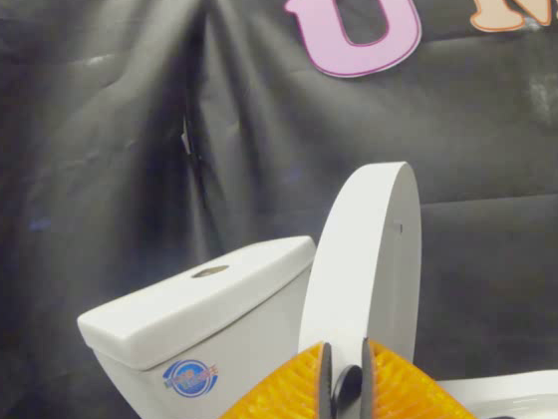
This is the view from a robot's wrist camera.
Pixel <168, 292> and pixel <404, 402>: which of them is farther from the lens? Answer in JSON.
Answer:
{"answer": "pixel <168, 292>"}
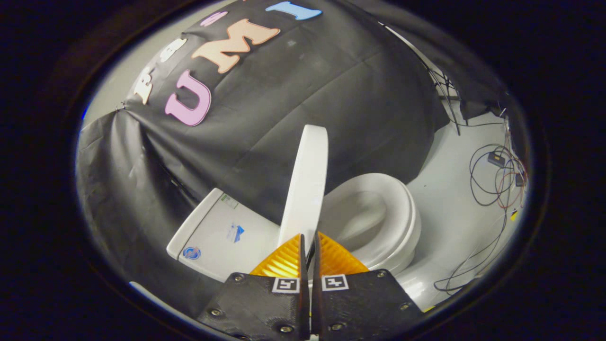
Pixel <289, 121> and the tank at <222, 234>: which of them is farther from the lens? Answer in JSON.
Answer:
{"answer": "pixel <289, 121>"}
